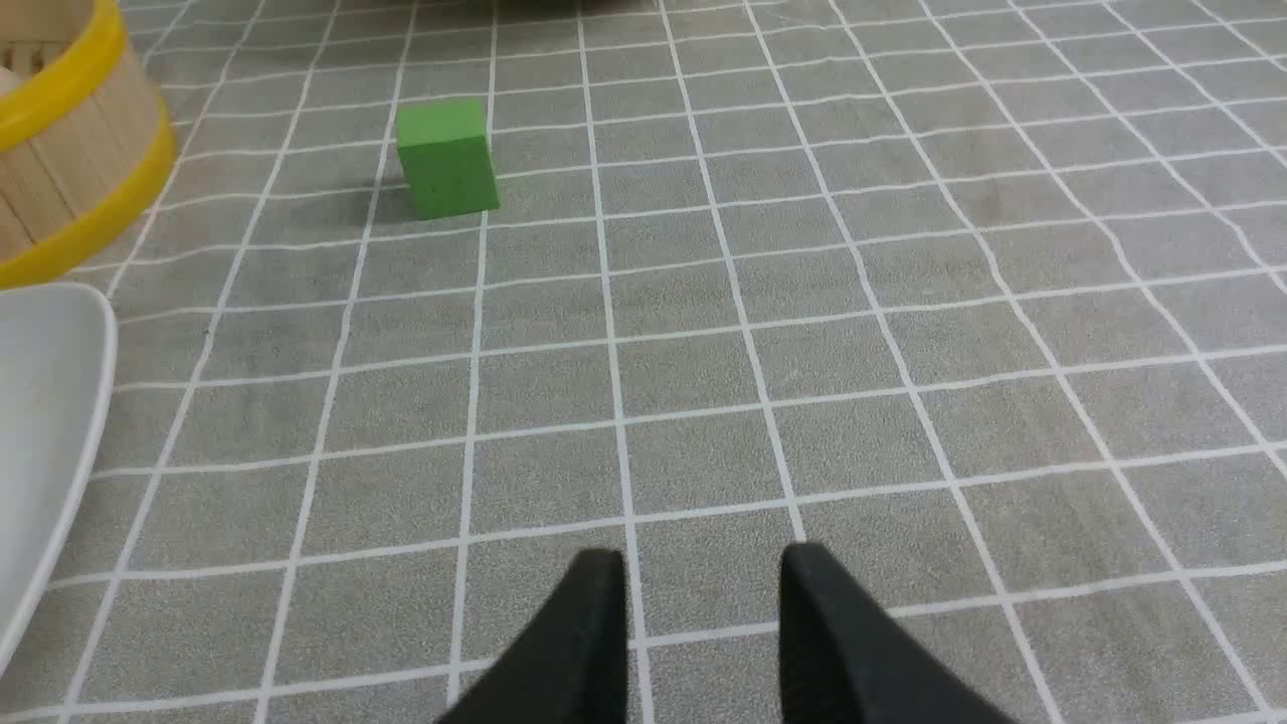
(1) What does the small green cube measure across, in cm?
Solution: 3.3
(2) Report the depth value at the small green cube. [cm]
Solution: 34.9
